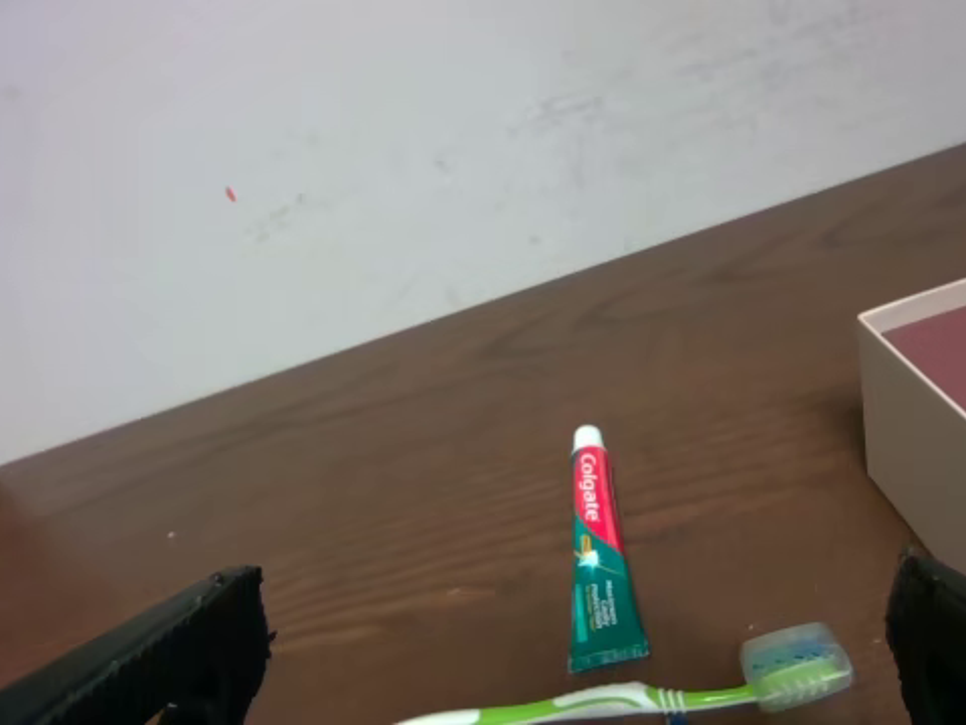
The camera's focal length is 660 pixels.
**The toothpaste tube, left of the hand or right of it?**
right

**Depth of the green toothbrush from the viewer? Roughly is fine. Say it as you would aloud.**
two hundred thirty-six millimetres

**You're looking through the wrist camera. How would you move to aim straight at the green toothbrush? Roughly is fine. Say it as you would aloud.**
eighty-five millimetres right, then one hundred thirty-two millimetres down

